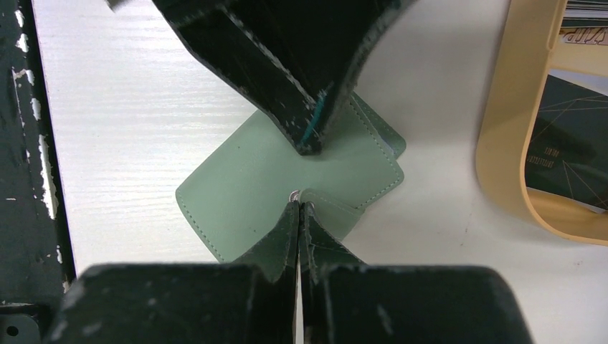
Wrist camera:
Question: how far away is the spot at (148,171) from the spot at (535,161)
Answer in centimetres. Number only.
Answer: 21.0

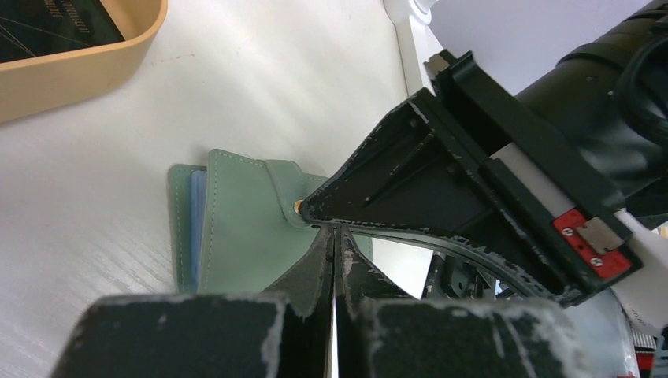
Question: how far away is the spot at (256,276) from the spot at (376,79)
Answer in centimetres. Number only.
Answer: 23.1

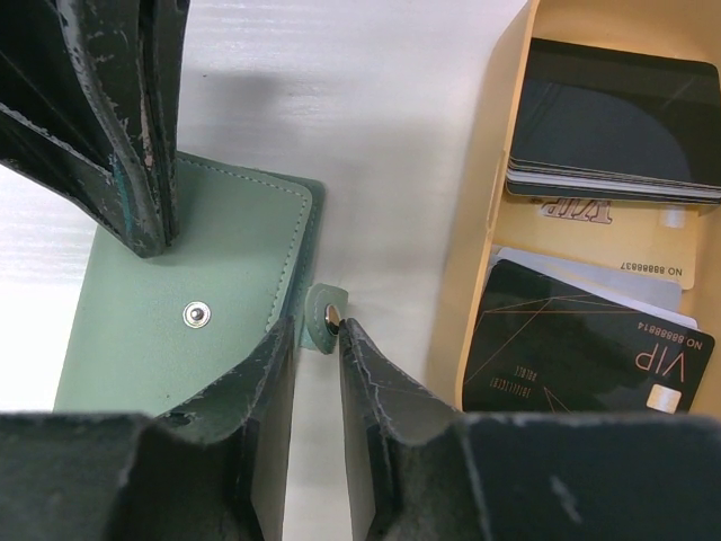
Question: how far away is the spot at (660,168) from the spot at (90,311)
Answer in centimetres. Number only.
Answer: 21.0

